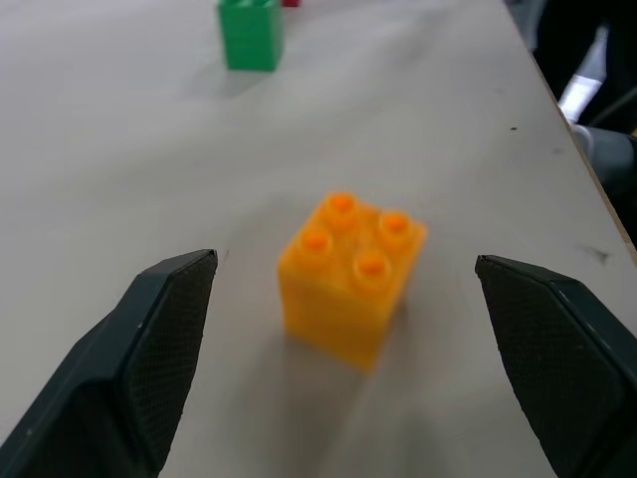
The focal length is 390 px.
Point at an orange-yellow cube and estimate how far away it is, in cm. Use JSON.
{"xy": [347, 274], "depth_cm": 11.0}
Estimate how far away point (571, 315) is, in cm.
6.7
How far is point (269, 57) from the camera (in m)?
0.252
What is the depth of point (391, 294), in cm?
10.7
